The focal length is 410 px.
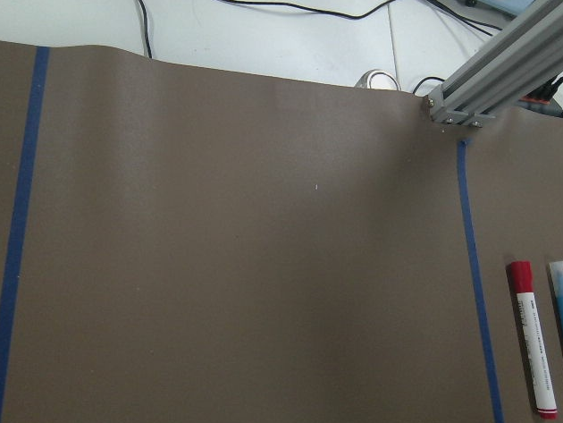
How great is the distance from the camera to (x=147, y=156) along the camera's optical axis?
0.349 m

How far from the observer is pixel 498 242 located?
1.388 ft

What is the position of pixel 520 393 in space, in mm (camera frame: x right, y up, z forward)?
(223, -169, 383)

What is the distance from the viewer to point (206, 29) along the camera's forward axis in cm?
52.4

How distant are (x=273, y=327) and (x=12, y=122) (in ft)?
0.867

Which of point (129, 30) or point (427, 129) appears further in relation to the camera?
point (129, 30)

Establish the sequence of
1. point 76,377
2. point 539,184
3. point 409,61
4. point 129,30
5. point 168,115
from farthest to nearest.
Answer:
point 409,61 → point 129,30 → point 539,184 → point 168,115 → point 76,377

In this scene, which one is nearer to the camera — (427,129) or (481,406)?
(481,406)

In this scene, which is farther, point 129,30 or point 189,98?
point 129,30

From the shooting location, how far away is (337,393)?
0.338 metres

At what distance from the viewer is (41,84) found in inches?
13.42

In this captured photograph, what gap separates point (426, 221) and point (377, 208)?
2.11 inches

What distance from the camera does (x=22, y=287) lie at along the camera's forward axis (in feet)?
0.977

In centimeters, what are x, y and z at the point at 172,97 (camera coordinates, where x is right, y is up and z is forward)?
(-9.6, 10.2, 37.0)

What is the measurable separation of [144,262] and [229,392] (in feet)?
0.392

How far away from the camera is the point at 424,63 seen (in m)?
0.606

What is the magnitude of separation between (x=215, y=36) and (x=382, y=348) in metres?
0.414

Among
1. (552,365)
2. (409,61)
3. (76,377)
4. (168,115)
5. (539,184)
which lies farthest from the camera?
(409,61)

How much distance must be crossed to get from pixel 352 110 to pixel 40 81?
28.1 cm

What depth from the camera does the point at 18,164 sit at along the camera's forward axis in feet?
1.049

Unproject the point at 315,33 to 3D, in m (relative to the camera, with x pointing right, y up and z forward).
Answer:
(0.047, 0.243, 0.569)

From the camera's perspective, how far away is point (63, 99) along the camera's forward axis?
1.123ft

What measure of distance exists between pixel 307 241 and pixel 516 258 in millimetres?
225
